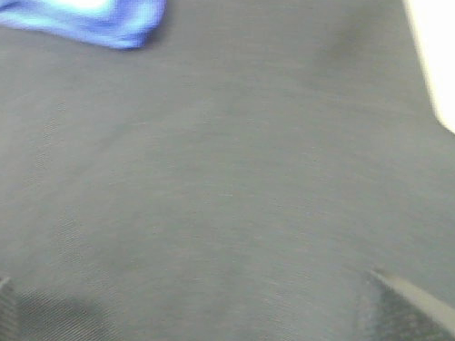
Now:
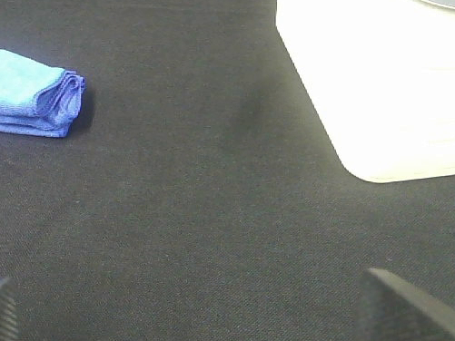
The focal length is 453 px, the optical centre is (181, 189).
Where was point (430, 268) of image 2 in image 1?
out of view
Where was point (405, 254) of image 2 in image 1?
out of view
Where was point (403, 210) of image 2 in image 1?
out of view
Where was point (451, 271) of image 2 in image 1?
out of view
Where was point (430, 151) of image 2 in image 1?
out of view
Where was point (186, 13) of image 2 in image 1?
out of view
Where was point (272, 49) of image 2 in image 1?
out of view
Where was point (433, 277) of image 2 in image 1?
out of view
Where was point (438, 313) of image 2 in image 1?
on the gripper
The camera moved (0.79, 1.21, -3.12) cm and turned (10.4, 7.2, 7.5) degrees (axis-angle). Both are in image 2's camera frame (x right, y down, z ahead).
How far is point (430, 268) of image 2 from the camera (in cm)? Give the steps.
Match in image 1: out of view, so can't triangulate
Depth ≈ 39.0 cm
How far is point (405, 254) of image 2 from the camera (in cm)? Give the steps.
Match in image 1: out of view, so can't triangulate
Depth ≈ 39.9 cm
